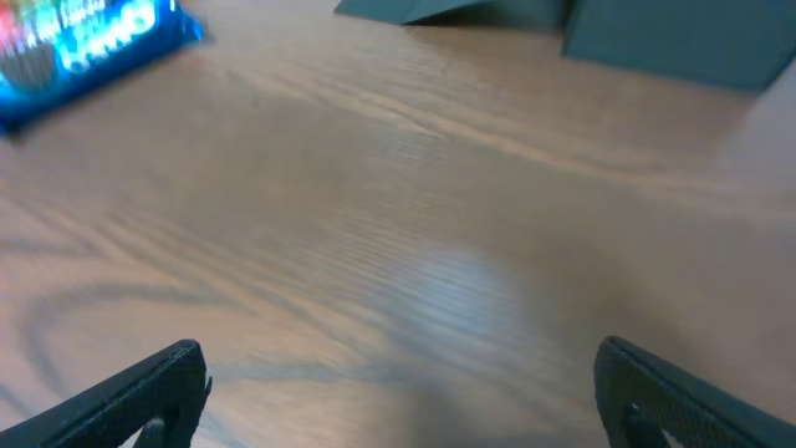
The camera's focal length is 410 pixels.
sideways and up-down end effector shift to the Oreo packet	left 25 centimetres / up 7 centimetres
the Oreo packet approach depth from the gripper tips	26 centimetres
